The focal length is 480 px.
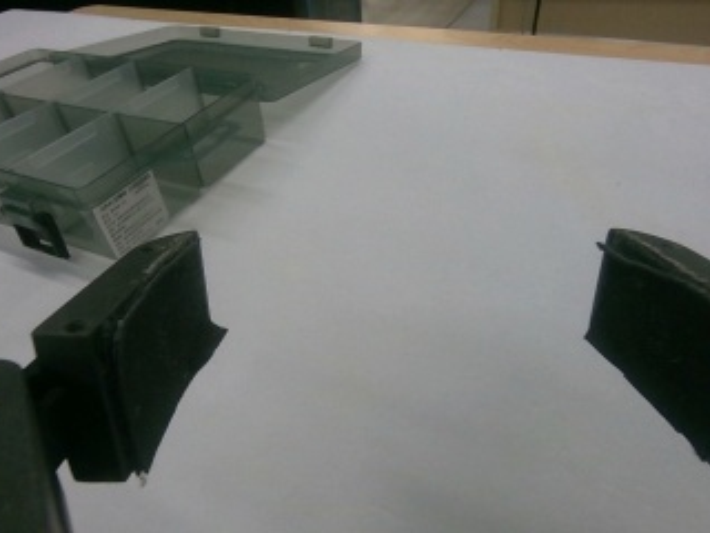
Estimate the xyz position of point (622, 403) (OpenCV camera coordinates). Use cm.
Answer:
(8.8, 4.5, 15.5)

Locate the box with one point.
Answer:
(85, 123)

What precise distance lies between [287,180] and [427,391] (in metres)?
0.15

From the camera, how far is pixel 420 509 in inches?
5.42

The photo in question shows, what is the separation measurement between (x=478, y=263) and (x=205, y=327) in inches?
5.49

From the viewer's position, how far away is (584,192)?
0.789ft

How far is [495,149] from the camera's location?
0.28 m

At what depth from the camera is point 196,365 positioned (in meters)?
0.10

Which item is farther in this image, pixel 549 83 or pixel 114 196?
pixel 549 83

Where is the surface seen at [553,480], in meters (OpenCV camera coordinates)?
(0.058, 0.063, 0.140)

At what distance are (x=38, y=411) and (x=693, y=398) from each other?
0.10m

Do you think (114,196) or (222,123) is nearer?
(114,196)

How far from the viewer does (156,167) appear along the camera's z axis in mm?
229

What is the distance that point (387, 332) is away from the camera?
187 mm

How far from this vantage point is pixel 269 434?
16.0 cm

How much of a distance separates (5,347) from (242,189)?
13.1 centimetres

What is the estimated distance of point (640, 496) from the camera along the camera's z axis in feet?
0.44

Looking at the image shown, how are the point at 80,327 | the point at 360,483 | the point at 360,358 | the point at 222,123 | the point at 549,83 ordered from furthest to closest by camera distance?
the point at 549,83
the point at 222,123
the point at 360,358
the point at 360,483
the point at 80,327
